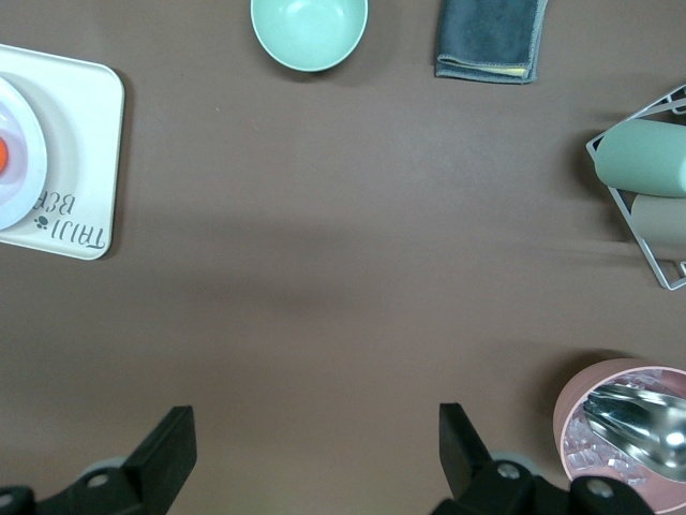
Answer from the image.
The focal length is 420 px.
Input: What is the distance between the camera and the orange at (3, 153) (centimetres)?
Output: About 56.4 centimetres.
Input: How far into the scene is point (56, 427), counting from the camera (centimetres)?
Output: Close to 64.8 centimetres.
Input: Please determine whether point (332, 469) is closer to the camera than point (496, 89). Return a boolean.
Output: False
Input: Estimate the camera's range to point (546, 422). In centimetres, please.
Output: About 59.1 centimetres.
